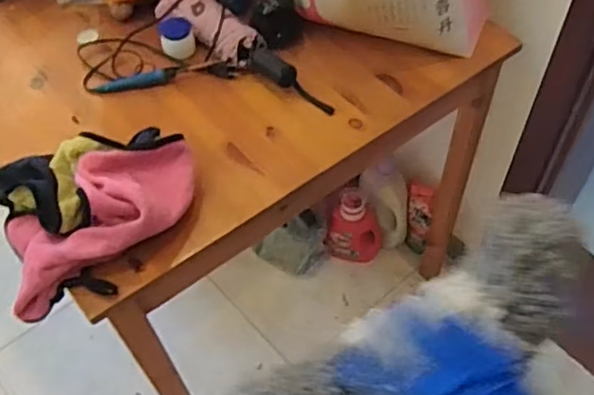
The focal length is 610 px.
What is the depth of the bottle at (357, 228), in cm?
150.3
